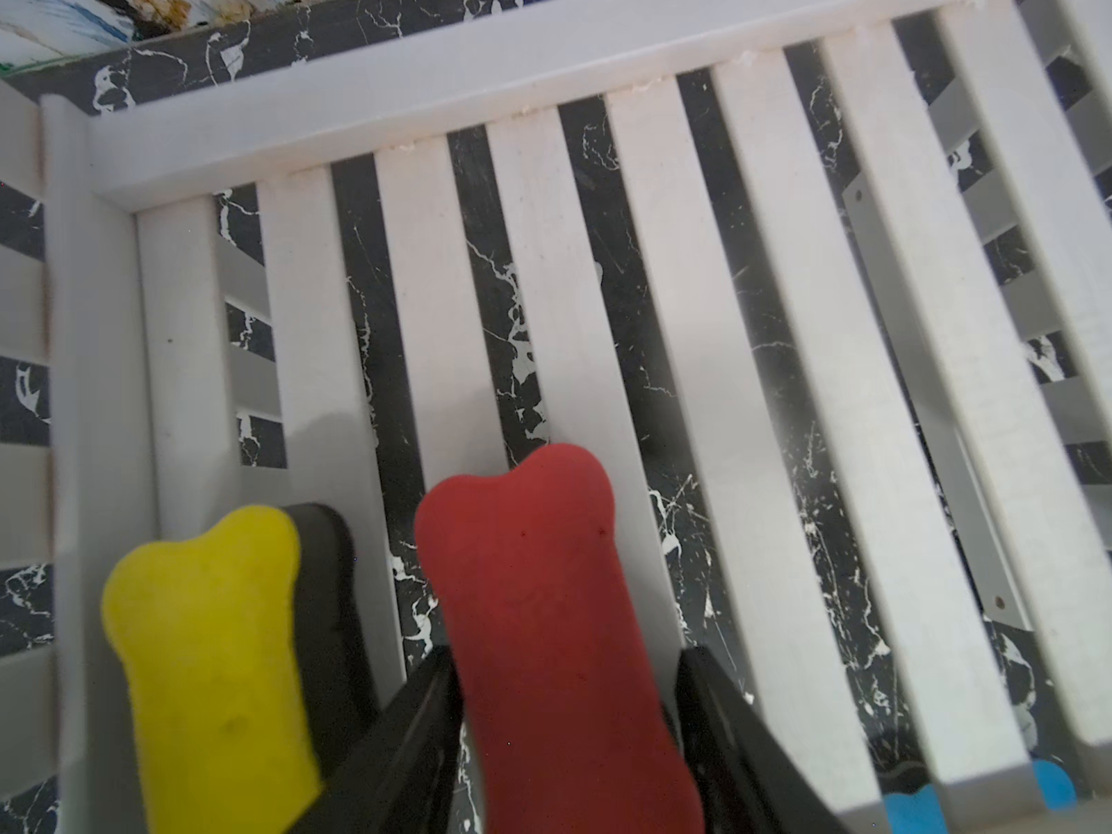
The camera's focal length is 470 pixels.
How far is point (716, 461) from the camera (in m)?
0.10
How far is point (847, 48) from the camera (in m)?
0.12
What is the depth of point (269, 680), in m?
0.08
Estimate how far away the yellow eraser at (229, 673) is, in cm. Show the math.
True size ~ 3.0 cm
Opposite edges: (129, 682), (298, 667)
Apparent size = sqrt((298 - 129)**2 + (682 - 667)**2) = 170 px
Depth = focal length * true size / apparent size = 470 * 3.0 / 170 = 8.3 cm
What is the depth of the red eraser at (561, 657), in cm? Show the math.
True size ~ 3.2 cm
Opposite edges: (461, 685), (641, 635)
Apparent size = sqrt((641 - 461)**2 + (685 - 635)**2) = 187 px
Depth = focal length * true size / apparent size = 470 * 3.2 / 187 = 8.0 cm
